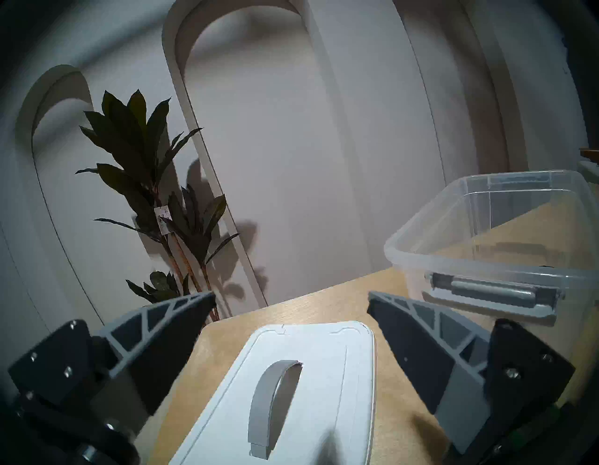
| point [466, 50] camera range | 127.3 cm |
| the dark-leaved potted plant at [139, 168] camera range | 87.9 cm |
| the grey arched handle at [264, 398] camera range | 22.8 cm |
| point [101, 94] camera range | 100.7 cm |
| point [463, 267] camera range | 16.2 cm |
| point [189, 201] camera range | 108.8 cm |
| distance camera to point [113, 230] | 137.5 cm |
